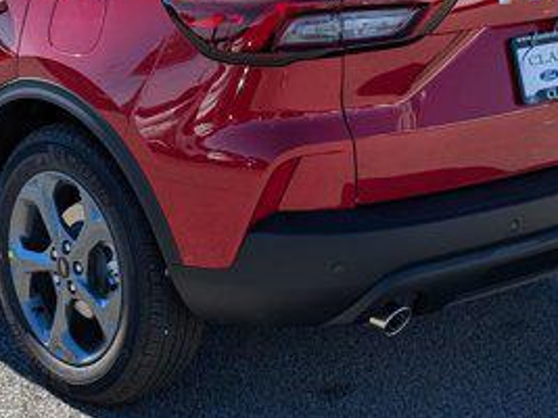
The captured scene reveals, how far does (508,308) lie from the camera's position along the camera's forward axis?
4580mm

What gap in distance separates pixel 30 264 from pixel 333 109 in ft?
3.73

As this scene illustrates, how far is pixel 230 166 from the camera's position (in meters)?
3.18

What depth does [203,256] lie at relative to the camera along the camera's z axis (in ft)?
10.8

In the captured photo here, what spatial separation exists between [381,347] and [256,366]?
16.4 inches

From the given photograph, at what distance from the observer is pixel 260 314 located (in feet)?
10.9

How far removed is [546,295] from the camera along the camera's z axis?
467 centimetres

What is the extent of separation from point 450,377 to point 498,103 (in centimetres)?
101

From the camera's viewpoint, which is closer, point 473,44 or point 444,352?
point 473,44

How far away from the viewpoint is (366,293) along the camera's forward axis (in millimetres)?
3271

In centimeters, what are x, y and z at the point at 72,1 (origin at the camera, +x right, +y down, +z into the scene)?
(-54, -54, 346)

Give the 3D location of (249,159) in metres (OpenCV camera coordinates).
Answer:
(-0.07, -0.11, 3.16)

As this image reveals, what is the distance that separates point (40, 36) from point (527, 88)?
1259 millimetres

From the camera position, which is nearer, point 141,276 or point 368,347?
point 141,276

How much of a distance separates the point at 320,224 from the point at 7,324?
60.7 inches

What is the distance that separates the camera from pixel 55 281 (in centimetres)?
380

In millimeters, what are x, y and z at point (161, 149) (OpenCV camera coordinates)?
(-283, -144, 3271)

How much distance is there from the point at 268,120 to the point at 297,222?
26cm

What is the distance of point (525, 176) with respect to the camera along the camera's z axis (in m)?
3.53

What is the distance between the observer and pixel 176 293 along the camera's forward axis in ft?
11.5
